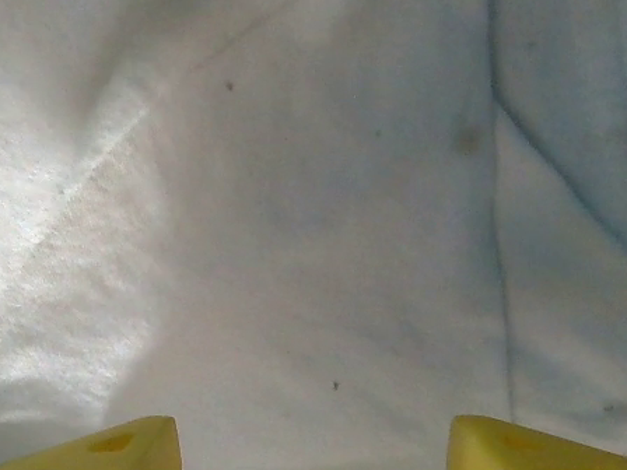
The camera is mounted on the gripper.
What is the distance between the camera and the spot at x=377, y=105? Around 10.6 centimeters.
What is the distance between the camera and the spot at x=496, y=364? Around 12.0 centimeters.
What is the distance between the camera and the spot at x=37, y=416? Around 18.2 centimeters.
What is the distance between the camera and the spot at x=53, y=83? Around 12.6 centimeters.
